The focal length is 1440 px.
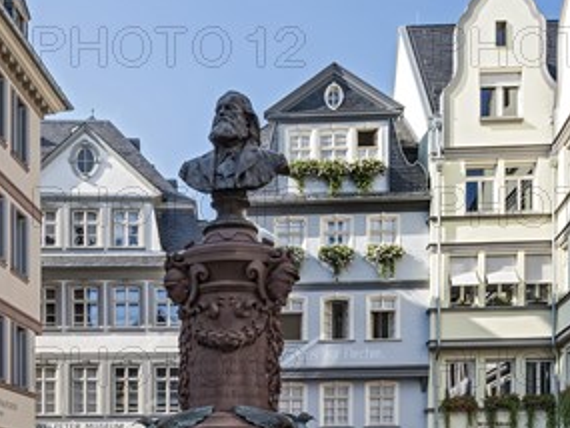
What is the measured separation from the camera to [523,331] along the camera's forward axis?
4652 centimetres

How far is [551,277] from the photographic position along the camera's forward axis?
153ft

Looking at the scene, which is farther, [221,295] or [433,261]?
[433,261]

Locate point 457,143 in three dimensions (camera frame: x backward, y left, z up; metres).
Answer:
(-47.21, -5.61, 2.31)

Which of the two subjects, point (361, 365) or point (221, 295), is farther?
point (361, 365)

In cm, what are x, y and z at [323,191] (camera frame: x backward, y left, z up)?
(-4867, -128, 77)

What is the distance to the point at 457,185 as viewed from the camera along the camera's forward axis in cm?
4738

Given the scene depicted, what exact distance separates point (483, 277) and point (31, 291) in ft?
50.0

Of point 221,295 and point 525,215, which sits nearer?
point 221,295

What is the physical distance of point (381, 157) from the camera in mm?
48853

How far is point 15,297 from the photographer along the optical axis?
38097 mm

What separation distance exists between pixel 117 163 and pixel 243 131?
3853 cm

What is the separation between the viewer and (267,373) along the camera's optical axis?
13.0m

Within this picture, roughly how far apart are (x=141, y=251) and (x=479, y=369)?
42.4 feet

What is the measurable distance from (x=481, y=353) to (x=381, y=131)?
8.23m

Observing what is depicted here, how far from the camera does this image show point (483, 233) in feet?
155

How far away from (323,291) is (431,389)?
16.0 ft

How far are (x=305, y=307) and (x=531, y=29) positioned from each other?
11915 millimetres

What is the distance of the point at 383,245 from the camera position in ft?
159

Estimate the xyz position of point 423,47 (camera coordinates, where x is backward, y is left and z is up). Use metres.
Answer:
(-52.63, -5.00, 6.06)

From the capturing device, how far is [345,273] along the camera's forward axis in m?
48.6
